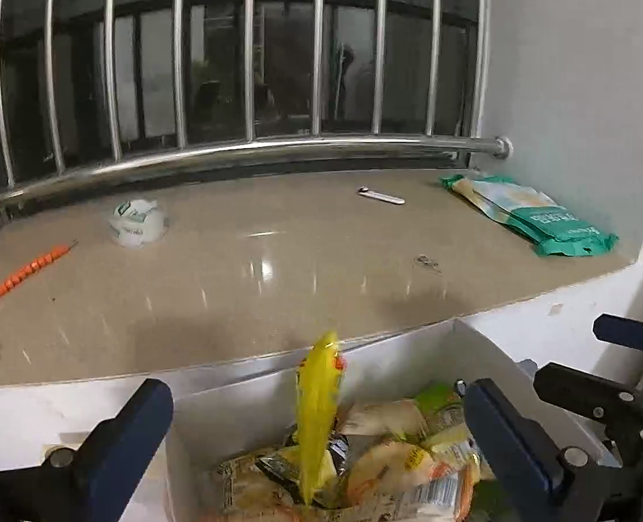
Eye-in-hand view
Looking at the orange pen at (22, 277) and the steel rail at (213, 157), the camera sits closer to the orange pen.
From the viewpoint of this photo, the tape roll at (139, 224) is 45.9 cm away.
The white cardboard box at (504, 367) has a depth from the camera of 28.3 cm.
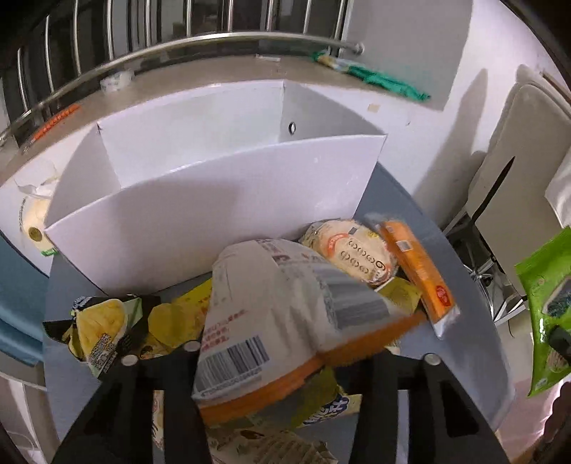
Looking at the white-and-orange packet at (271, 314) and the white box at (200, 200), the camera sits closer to the white-and-orange packet.
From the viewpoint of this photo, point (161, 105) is 21.2 cm away.
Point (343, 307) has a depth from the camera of 8.2 cm.
